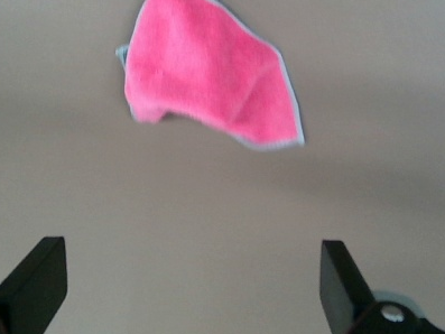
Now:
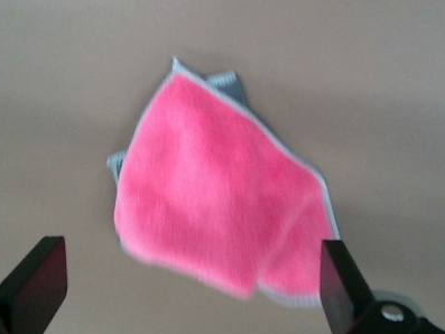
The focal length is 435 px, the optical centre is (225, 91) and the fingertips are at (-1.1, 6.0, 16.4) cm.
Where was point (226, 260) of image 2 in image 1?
[208, 100]
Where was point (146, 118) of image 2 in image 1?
[142, 12]
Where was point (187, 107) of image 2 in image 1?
[173, 1]
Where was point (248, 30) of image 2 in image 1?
out of view
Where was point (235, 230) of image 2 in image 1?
[213, 81]
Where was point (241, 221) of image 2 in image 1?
[217, 76]
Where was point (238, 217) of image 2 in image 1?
[215, 73]
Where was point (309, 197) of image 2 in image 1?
[269, 64]
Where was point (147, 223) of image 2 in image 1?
[150, 85]
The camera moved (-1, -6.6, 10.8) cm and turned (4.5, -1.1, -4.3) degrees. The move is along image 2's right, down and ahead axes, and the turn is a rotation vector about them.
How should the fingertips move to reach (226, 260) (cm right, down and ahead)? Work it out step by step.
In image 1: (208, 100)
Lens distortion: small
Without the rotation = (208, 100) rotated by (-4.5, 1.1, 4.3) degrees = (214, 133)
Parallax in y = 133 - 260 = -127 px
Pixels from centre = 133 - 91 = 42 px
Depth = (focal length * move down - pixels from centre * move ahead) / parallax = (435 * (-6.6) - 42 * 10.8) / (-127) = (-2871 - 453.6) / (-127) = -3324.6 / (-127) = 26.2 cm
Right of the camera = (x - centre x) * depth / focal length = (226 - 225) * 26.2 / 435 = 0.1 cm
Down from the camera = (y - centre y) * depth / focal length = (260 - 91) * 26.2 / 435 = 10.2 cm
From the fingertips = (right, down, depth) - fingertips = (0.1, 10.2, 26.2) - (-1.1, 6.0, 16.4) = (1.2, 4.2, 9.8) cm
If I closed now, would that point be between the fingertips? no
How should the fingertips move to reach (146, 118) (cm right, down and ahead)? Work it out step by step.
In image 1: (142, 12)
Lens distortion: small
Without the rotation = (142, 12) rotated by (-4.5, 1.1, 4.3) degrees = (156, 41)
Parallax in y = 41 - 118 = -77 px
Pixels from centre = 41 - 91 = -50 px
Depth = (focal length * move down - pixels from centre * move ahead) / parallax = (435 * (-6.6) - (-50) * 10.8) / (-77) = (-2871 - (-540)) / (-77) = -2331 / (-77) = 30.3 cm
Right of the camera = (x - centre x) * depth / focal length = (146 - 225) * 30.3 / 435 = -5.5 cm
Down from the camera = (y - centre y) * depth / focal length = (118 - 91) * 30.3 / 435 = 1.9 cm
From the fingertips = (right, down, depth) - fingertips = (-5.5, 1.9, 30.3) - (-1.1, 6.0, 16.4) = (-4.4, -4.1, 13.9) cm
If I closed now, would that point be between the fingertips? no
